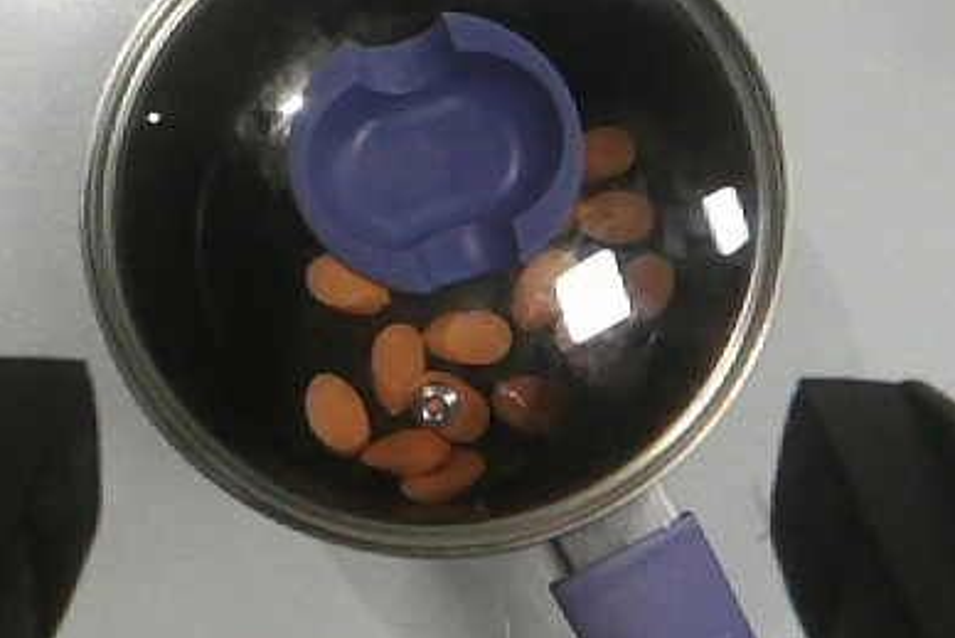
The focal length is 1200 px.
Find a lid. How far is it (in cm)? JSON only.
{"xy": [439, 193], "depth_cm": 25.0}
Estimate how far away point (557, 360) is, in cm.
28.4
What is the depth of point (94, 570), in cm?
36.5
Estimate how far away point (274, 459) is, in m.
0.29
